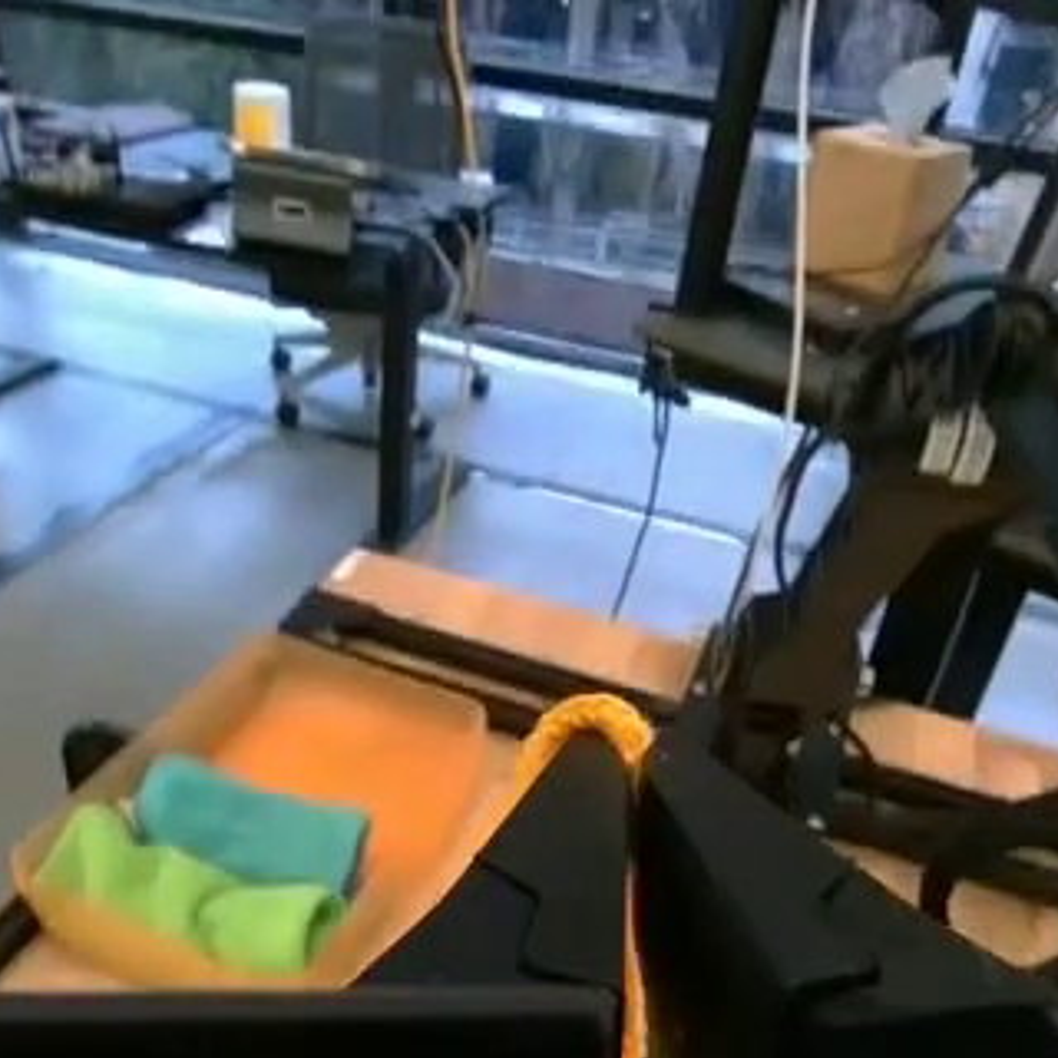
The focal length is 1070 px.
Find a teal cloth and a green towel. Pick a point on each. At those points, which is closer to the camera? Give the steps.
Teal cloth: pixel (269, 838), depth ≈ 63.7 cm
Green towel: pixel (256, 924), depth ≈ 56.0 cm
Compare the depths: 56.0 < 63.7
Answer: green towel
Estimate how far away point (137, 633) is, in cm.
217.4
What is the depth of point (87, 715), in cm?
196.2
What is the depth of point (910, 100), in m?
1.235
